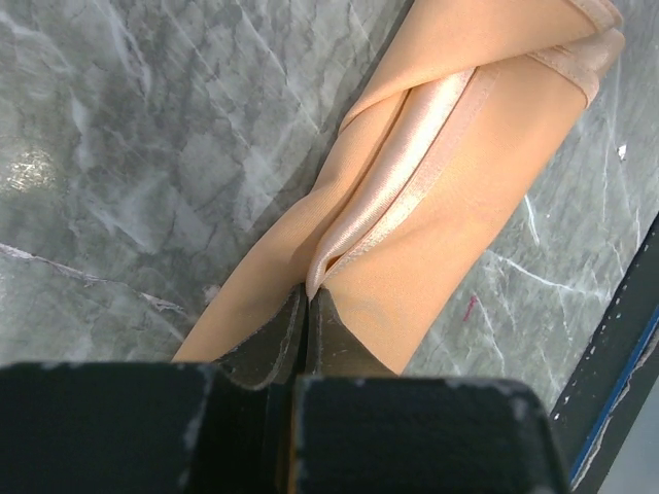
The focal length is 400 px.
Q: Camera distance of the napkin seen at (453, 175)? Report lengths in centimeters. No need to be exact.
A: 15
Q: Camera distance of point (638, 46)? Report lengths in centimeters. No need to be exact.
A: 22
Q: Camera distance of point (620, 314)? Report lengths in centimeters. No need to be exact.
A: 28
Q: Camera distance of point (186, 79)? Report lengths in centimeters. No need to be exact.
A: 12
